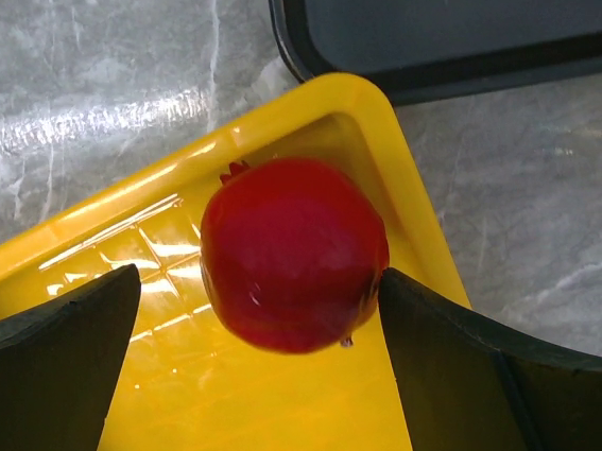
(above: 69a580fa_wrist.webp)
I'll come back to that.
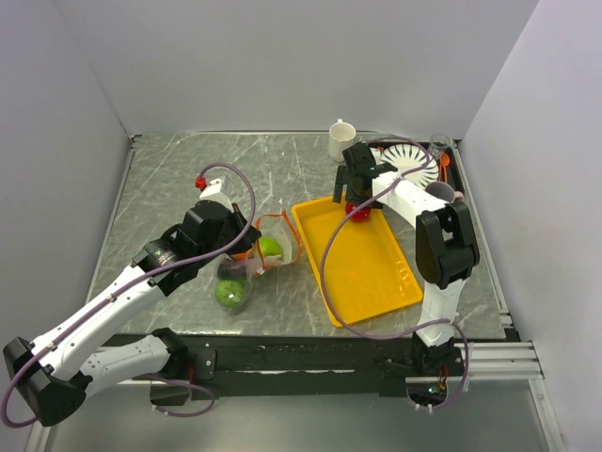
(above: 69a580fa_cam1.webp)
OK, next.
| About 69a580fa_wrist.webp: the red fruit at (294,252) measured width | 6.8 cm |
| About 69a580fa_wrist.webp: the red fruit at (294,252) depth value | 13.7 cm |
